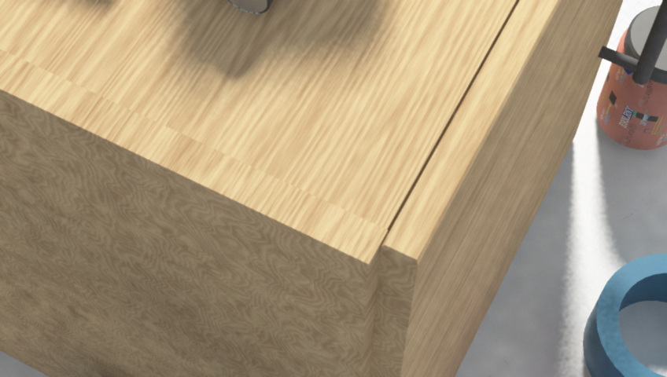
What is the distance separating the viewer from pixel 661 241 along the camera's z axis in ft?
2.864

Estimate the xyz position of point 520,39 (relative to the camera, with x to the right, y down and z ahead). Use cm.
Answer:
(7.0, -5.6, 44.3)

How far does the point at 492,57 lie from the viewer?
17.29 inches

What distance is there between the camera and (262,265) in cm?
44.8

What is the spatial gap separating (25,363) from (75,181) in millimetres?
388

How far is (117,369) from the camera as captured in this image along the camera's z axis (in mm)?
703

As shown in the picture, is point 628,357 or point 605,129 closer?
point 628,357

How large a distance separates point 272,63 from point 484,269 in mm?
268

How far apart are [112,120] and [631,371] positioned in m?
0.467

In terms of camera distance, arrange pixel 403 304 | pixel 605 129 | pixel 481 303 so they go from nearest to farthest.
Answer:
pixel 403 304 < pixel 481 303 < pixel 605 129

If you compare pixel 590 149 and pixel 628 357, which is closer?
pixel 628 357

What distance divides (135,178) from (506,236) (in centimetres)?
32.7

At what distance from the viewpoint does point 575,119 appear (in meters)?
0.831

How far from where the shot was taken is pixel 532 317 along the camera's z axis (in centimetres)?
84.4

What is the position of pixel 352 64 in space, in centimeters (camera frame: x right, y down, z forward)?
(0.7, -4.6, 43.8)

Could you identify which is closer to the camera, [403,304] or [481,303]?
[403,304]

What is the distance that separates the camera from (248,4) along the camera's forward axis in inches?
17.46

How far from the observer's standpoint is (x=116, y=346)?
65.9 centimetres

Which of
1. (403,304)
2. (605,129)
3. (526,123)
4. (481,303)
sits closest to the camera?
(403,304)

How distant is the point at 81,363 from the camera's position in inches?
29.01

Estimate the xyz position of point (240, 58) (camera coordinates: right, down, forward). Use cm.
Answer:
(-3.5, -4.8, 43.9)

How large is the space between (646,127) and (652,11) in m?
0.088

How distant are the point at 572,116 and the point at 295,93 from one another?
0.396 meters
